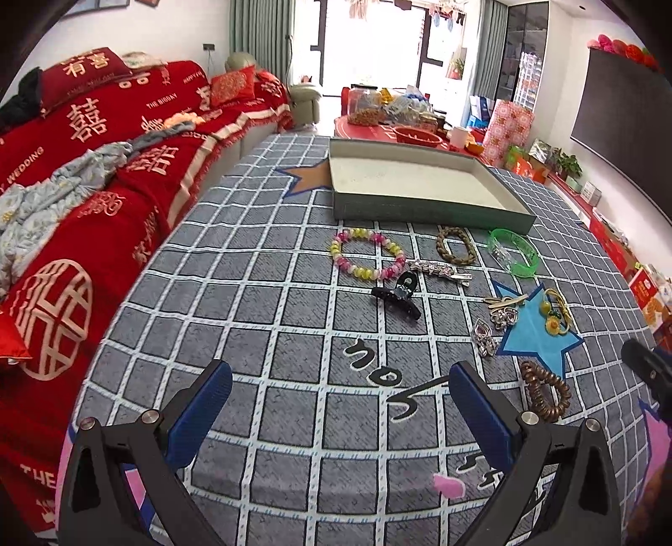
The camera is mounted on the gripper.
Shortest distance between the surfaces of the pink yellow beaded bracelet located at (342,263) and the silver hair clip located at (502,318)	9.3cm
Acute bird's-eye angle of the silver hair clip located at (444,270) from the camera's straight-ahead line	80°
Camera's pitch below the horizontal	45°
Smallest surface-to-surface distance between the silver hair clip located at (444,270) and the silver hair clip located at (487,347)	4.5cm
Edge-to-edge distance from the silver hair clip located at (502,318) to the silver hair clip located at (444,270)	3.6cm
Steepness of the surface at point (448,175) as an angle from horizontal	1°
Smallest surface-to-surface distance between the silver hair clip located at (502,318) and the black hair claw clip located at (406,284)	7.3cm
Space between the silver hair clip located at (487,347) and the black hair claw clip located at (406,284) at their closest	5.0cm
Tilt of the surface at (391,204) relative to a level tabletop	86°
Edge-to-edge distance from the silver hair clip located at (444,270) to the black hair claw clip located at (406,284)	0.9cm
